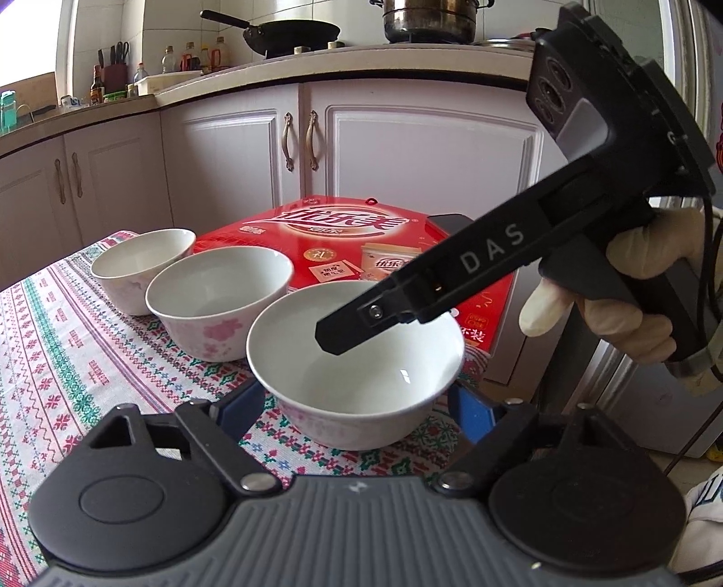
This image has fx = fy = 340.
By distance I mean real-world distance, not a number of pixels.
* **the point at (246, 249) distance from the point at (182, 86):** 34.4 inches
* **the point at (249, 230) compared to the point at (575, 162), nearer:** the point at (575, 162)
* **the point at (201, 469) camera range:** 2.3 inches
* **d(the point at (249, 230), the point at (575, 162)):** 18.1 inches
* **the point at (618, 184) depth estimate:** 3.5 inches
* **measured distance the point at (618, 184) to the point at (201, 469):** 6.0 inches
* **which nearer the point at (249, 176) vs the point at (246, 249):** the point at (246, 249)
